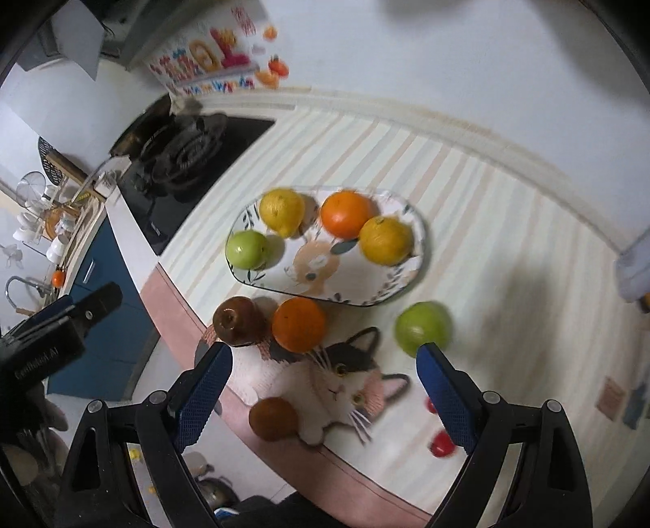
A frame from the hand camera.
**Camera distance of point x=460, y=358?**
About 24.2 centimeters.

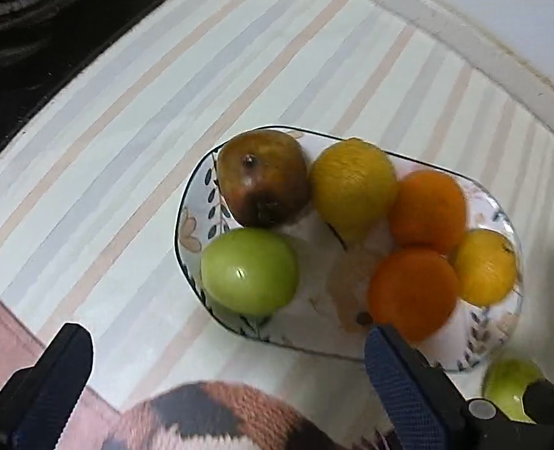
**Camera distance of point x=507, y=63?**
About 35.9 centimeters.

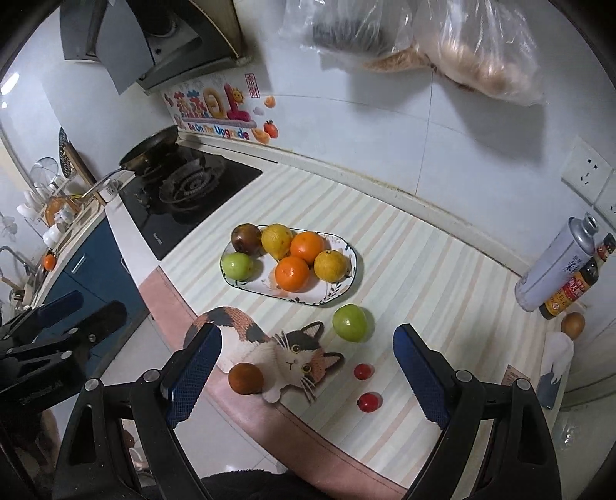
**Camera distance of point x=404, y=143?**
About 39.9 centimeters.

